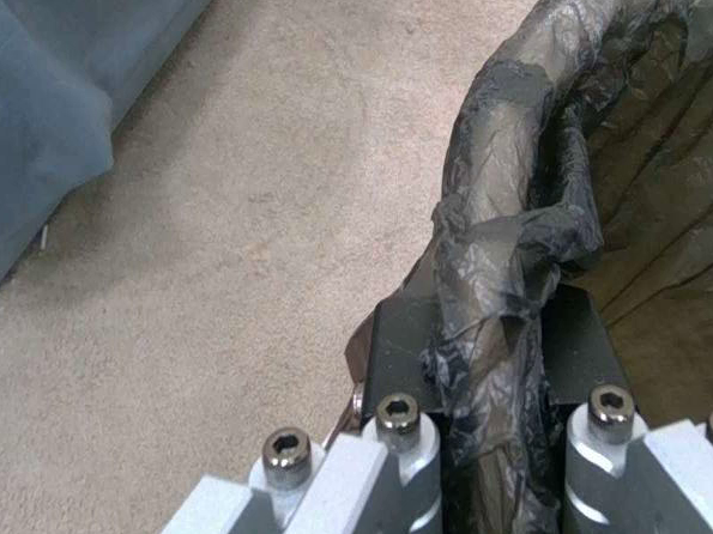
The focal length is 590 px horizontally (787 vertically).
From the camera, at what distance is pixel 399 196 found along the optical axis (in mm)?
707

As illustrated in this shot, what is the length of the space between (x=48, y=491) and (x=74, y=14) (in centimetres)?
28.2

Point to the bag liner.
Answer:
[501, 281]

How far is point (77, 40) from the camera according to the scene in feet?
1.636

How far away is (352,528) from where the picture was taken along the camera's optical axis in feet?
0.258

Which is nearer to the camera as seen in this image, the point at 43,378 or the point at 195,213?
the point at 43,378

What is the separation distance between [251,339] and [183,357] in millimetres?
61

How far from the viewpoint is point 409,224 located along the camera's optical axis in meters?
0.682

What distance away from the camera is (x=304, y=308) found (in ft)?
1.992

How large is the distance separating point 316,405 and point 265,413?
0.150 ft

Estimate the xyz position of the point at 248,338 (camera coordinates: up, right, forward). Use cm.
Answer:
(-5.2, -10.2, 58.2)

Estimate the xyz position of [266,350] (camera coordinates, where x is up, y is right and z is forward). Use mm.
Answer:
(-60, -84, 577)

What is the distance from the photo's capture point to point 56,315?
0.581 metres

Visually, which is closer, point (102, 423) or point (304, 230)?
point (102, 423)

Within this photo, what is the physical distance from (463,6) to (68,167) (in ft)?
2.280

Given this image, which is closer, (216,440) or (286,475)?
(286,475)

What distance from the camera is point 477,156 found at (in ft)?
0.390

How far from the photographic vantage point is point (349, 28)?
89.9 centimetres
